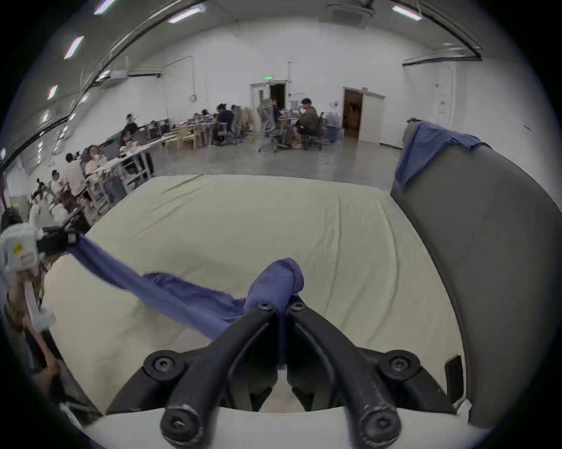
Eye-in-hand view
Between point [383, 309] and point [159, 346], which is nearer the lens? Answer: point [159, 346]
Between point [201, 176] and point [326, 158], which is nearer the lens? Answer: point [201, 176]
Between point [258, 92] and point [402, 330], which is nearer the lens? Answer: point [402, 330]
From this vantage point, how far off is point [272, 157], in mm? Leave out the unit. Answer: 3187
